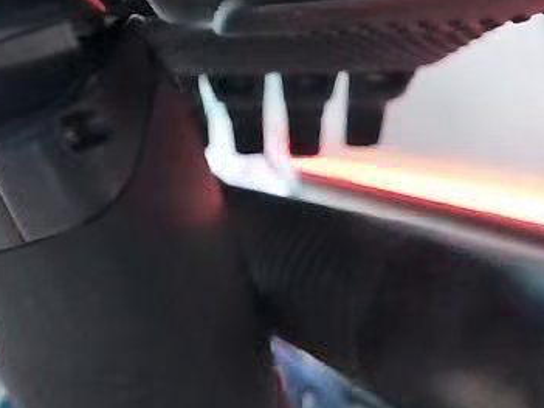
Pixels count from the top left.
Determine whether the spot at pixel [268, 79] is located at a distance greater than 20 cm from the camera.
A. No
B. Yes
A
